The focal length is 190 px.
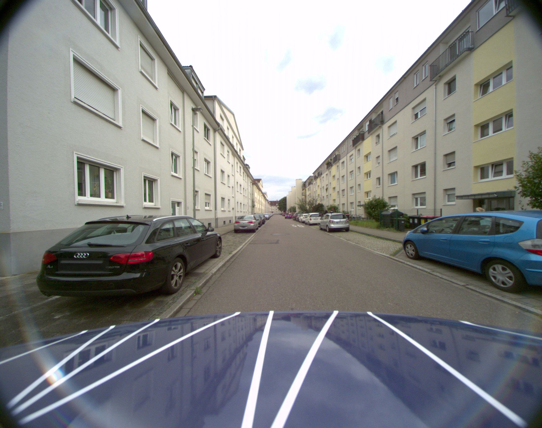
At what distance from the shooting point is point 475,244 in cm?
408

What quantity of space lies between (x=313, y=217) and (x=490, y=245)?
2048 cm

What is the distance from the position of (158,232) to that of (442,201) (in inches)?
770

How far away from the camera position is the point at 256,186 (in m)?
59.3

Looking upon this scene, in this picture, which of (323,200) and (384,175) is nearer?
(384,175)

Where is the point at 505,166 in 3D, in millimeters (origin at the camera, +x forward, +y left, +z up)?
(12638, -15521, 3297)

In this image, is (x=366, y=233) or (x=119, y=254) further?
(x=366, y=233)

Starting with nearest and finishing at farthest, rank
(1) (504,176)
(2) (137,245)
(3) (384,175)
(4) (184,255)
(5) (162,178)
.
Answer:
(2) (137,245), (4) (184,255), (5) (162,178), (1) (504,176), (3) (384,175)

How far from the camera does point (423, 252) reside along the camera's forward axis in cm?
552

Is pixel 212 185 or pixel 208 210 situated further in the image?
pixel 212 185

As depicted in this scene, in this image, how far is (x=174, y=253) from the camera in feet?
11.9

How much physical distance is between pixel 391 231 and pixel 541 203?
681cm

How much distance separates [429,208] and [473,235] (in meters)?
14.9

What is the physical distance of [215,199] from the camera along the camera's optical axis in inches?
747

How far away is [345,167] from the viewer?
36.1 metres

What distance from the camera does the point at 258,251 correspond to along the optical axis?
8257 millimetres

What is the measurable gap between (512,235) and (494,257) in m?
0.48

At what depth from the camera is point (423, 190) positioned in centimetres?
1712

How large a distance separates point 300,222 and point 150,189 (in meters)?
25.5

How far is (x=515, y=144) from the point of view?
34.4ft

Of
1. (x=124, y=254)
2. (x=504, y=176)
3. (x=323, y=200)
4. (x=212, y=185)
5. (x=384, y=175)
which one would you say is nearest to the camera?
(x=124, y=254)

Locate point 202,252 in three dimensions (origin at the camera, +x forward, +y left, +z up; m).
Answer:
(4.88, 1.79, -0.95)

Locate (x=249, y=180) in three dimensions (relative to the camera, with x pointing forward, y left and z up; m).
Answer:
(45.00, 5.24, 8.51)
